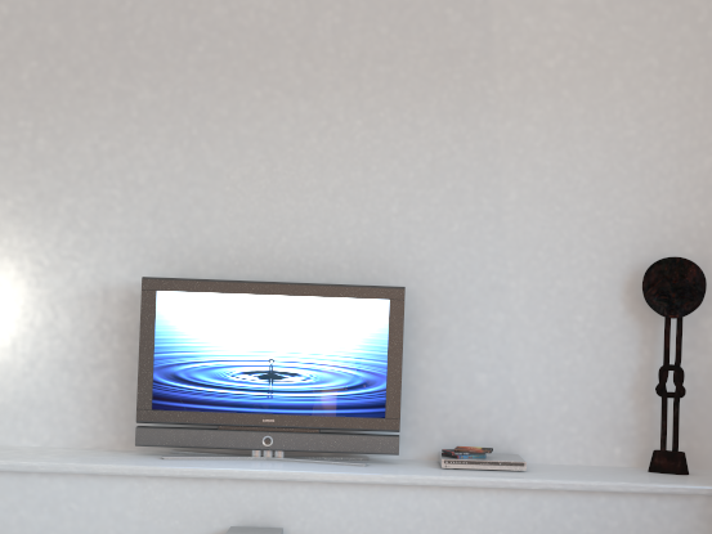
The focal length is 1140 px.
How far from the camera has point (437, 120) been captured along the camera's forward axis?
20.3 ft

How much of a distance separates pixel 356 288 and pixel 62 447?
5.89ft

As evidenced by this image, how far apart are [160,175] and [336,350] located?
1.36 metres

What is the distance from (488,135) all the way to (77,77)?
2226 mm

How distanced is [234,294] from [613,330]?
2.03 metres

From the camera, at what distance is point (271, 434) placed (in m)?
5.88

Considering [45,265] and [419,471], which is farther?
[45,265]

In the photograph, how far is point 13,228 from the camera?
6.21 metres

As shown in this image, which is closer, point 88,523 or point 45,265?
point 88,523

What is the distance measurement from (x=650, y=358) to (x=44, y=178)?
340 centimetres

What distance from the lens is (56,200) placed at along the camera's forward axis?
621cm

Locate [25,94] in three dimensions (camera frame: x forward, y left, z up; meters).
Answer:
(6.24, 1.77, 0.92)

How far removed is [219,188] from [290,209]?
1.30 ft

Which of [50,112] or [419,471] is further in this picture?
[50,112]

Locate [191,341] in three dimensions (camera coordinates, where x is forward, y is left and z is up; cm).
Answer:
(591, 85, -39)

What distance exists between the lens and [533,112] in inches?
243

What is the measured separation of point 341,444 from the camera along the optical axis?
19.2ft

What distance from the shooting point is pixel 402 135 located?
243 inches

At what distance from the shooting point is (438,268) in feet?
20.2

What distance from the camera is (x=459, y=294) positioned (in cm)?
613

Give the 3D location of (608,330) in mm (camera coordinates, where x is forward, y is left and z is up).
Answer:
(6106, -1364, -341)
